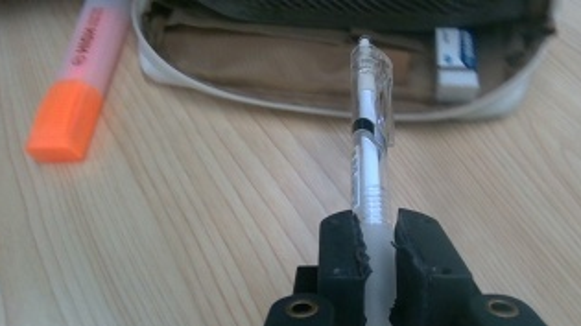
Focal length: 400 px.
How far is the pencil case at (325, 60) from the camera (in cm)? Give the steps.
Physical size ≈ 21.3 cm
Edge pixels: (139, 60), (541, 60)
Size in the image = 541 - 139 = 402 px
Distance = focal length × physical size / size in the image = 400 × 21.3 / 402 = 21.2 cm
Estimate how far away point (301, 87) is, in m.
0.205
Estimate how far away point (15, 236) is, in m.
0.175
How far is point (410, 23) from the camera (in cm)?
20.8
